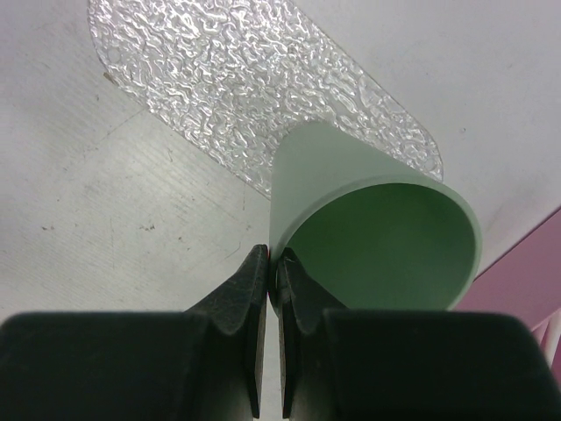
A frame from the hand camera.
- the spot at (235, 296) observed depth: 87 millimeters.
- the spot at (519, 212) camera distance: 294 millimeters.
- the spot at (158, 96) depth estimate: 242 millimeters.
- the spot at (449, 91) depth: 253 millimeters.
- camera-to-spot at (51, 239) distance: 277 millimeters.
